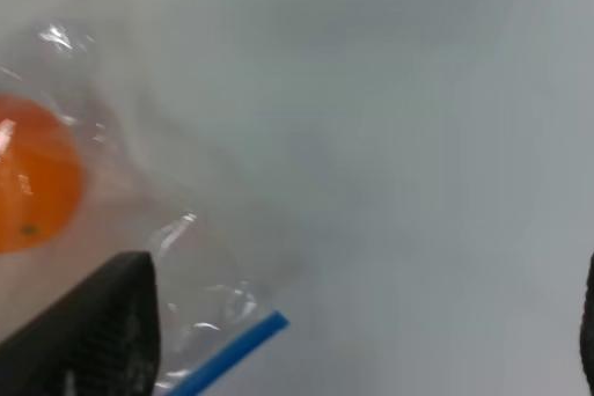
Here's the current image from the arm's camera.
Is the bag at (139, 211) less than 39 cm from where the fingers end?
Yes.
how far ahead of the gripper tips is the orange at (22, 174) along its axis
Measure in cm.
Something like 20.2 cm.
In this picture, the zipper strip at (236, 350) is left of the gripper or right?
From what I can see, left.
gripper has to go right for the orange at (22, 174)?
No.
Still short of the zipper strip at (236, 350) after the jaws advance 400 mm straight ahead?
No.
